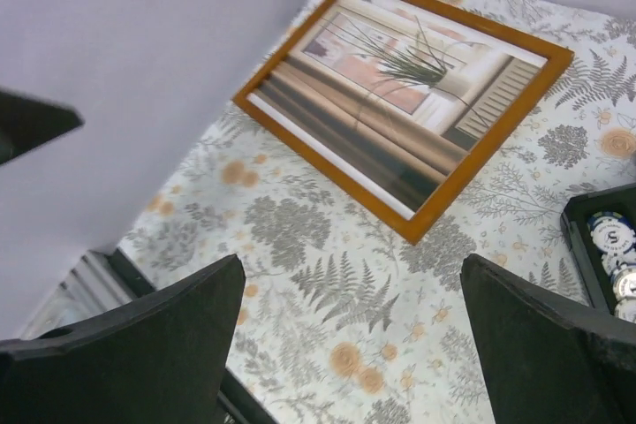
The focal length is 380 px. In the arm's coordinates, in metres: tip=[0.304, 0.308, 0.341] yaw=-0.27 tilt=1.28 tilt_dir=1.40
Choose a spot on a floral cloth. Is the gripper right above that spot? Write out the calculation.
Floral cloth: pixel (353, 352)
Spot straight below the gripper: (451, 336)
Offset right in the picture ≈ -0.120 m
Offset up in the picture ≈ -0.015 m
Picture right, in the arm's axes = (cos(yaw), sin(yaw)) = (cos(-0.27), sin(-0.27)) = (0.964, -0.267)
Picture up, in the arm's axes = (-sin(yaw), cos(yaw)) = (0.267, 0.964)
Move = offset right · picture right + offset up · picture up = -0.120 · (0.964, -0.267) + (-0.015) · (0.267, 0.964) = (-0.120, 0.018) m
Target = tip + move = (0.304, 0.308) + (-0.120, 0.018) = (0.184, 0.326) m
Distance to move = √((-0.120)² + 0.018²) = 0.121 m
Lined up (within 0.02 m)? 0.121 ≥ 0.02, so no
